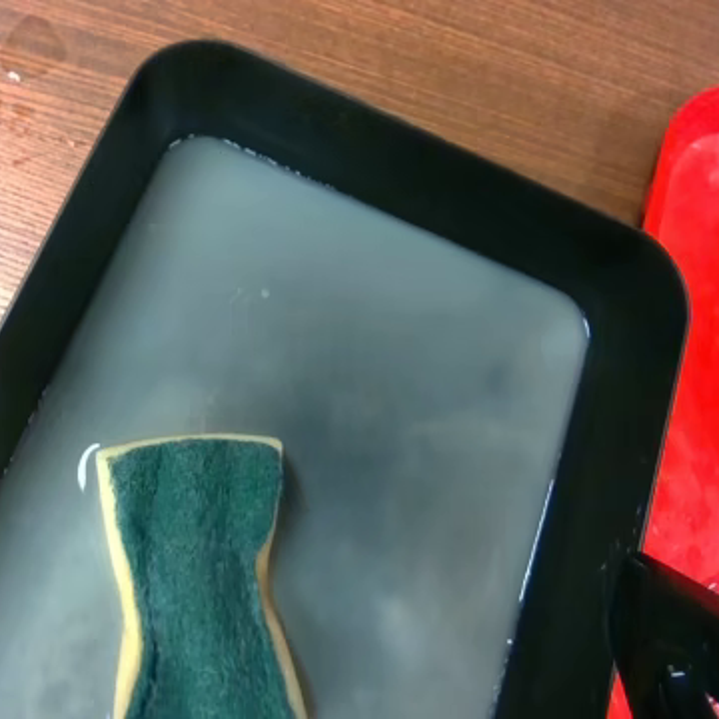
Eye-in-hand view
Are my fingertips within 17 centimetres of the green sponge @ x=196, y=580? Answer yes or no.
yes

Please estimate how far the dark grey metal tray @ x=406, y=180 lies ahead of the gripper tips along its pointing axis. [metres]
0.154

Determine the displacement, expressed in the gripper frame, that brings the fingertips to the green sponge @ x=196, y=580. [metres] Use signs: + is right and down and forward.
[-0.023, 0.057, 0.060]

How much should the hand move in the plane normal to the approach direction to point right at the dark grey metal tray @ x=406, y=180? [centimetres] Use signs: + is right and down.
[4.1, -3.0]

